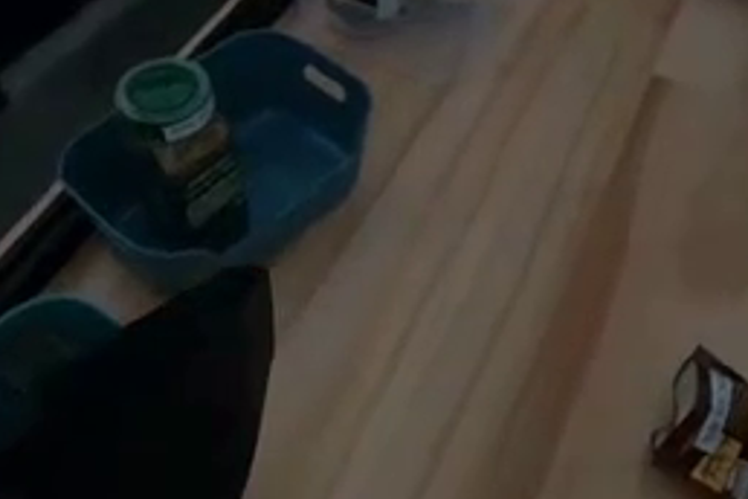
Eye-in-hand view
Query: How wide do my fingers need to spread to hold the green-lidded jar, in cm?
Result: 4.0
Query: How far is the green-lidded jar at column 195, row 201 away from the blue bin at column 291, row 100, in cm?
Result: 11.6
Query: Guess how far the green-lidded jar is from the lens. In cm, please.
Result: 46.6
